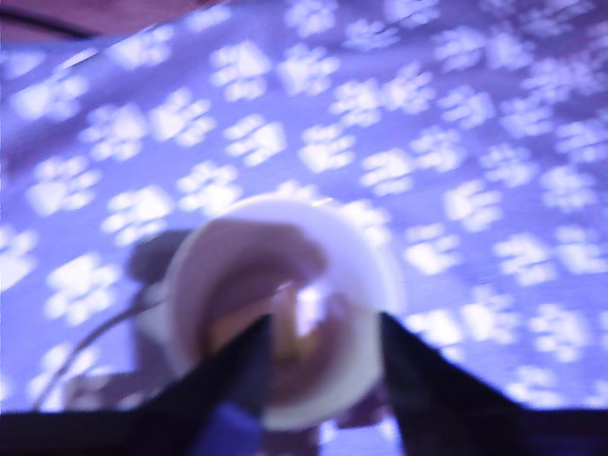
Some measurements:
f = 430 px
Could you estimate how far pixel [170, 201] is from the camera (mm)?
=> 235 millimetres.
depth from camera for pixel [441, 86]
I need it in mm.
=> 294 millimetres.
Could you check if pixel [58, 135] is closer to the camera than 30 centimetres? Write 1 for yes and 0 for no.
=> 1
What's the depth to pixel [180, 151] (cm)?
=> 24.7 centimetres.
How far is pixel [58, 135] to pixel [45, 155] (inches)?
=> 0.5 inches.
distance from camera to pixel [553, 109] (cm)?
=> 30.6 centimetres.
